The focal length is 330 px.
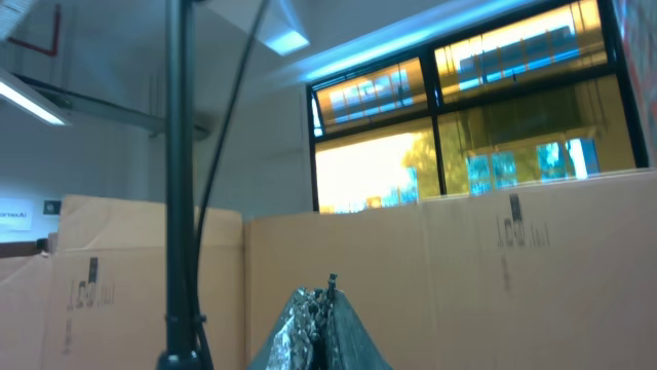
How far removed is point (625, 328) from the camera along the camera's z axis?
0.69 meters

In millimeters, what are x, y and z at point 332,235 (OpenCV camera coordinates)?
(22, 173, 1108)

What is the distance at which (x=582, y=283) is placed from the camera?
29.09 inches

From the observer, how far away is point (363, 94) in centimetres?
332.2

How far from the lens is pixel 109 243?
946 millimetres

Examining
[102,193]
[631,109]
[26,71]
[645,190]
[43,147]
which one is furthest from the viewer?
[102,193]

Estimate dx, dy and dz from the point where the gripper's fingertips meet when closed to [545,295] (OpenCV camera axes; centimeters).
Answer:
(51.5, 22.7, 67.6)

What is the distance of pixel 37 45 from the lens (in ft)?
10.07

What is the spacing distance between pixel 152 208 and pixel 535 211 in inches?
43.66

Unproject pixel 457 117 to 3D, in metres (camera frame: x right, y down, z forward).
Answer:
(1.168, -0.583, 2.943)

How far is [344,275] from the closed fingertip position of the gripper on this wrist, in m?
1.00

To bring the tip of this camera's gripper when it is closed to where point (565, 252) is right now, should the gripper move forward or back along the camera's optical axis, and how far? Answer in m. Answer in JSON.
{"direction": "forward", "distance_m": 0.669}

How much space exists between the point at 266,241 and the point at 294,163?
7.345ft

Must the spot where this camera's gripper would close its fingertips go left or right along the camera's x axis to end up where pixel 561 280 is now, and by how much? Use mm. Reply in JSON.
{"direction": "right", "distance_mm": 543}

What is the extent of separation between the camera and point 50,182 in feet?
11.13

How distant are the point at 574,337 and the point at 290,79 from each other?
3260 mm

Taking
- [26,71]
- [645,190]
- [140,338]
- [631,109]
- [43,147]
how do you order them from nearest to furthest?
[645,190] → [140,338] → [631,109] → [26,71] → [43,147]

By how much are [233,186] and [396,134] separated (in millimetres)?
1902

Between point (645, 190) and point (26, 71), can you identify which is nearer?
point (645, 190)

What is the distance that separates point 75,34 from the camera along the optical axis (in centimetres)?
342.4

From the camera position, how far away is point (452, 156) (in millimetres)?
2934

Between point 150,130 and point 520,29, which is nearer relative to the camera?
point 520,29

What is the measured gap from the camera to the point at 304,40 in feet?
10.40

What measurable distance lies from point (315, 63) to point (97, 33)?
7.600 feet

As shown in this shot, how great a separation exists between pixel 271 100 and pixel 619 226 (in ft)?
11.03

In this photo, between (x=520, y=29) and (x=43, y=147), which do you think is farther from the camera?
(x=43, y=147)

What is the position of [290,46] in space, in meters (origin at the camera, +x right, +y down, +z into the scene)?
(-0.348, -1.342, 3.264)
